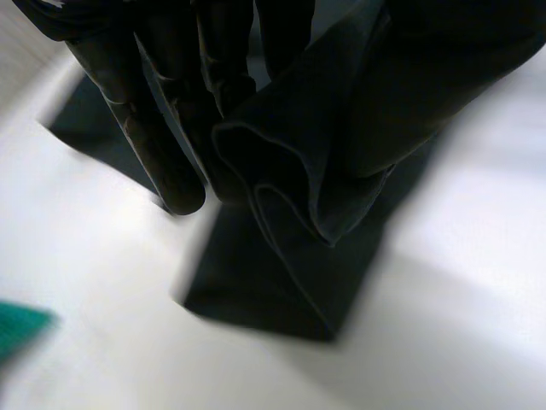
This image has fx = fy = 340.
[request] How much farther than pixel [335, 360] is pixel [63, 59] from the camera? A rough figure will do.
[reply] 42 cm.
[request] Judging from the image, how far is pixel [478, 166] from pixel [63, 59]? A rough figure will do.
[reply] 75 cm.
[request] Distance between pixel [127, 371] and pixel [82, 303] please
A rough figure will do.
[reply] 10 cm.
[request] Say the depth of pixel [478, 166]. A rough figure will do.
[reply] 26 cm.
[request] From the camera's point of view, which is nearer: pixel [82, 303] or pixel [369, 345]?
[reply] Pixel [369, 345].
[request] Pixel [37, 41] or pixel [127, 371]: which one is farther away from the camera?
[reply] Pixel [37, 41].
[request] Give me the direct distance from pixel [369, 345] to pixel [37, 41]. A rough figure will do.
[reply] 76 cm.
